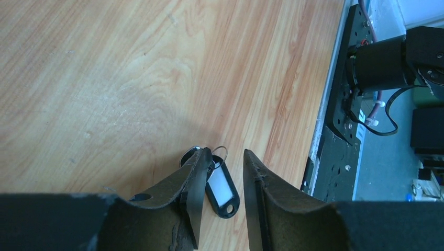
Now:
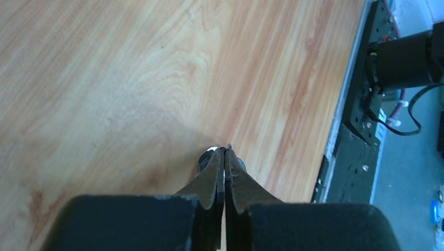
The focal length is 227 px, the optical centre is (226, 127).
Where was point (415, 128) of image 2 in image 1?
[393, 128]
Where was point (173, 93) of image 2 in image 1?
[156, 101]
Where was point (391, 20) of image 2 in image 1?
[368, 24]
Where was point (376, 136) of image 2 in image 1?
[356, 136]
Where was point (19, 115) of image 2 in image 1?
out of view
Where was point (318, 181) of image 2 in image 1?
[304, 183]
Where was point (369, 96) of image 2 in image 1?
[349, 98]
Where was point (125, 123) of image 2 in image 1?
[107, 136]
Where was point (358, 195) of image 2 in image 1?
[342, 194]
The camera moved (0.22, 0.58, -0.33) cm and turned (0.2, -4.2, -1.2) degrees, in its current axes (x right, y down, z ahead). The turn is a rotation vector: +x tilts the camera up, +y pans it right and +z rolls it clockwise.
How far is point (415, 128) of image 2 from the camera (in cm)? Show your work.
Same point in image 1: (393, 128)
Lens distortion: small
Without the rotation = (393, 128) rotated by (-0.2, 4.2, 1.2) degrees = (420, 133)
Shift in x = 420 - 415 = 5 px, too small to triangulate
Depth by eye ~ 42.1 cm
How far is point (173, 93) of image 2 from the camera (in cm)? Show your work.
Same point in image 1: (156, 101)
Lens distortion: small
Without the rotation = (156, 101) rotated by (-0.2, 4.2, 1.2) degrees = (174, 101)
Shift in y = 101 - 93 = 8 px, too small to triangulate
Depth by eye ~ 14.3 cm
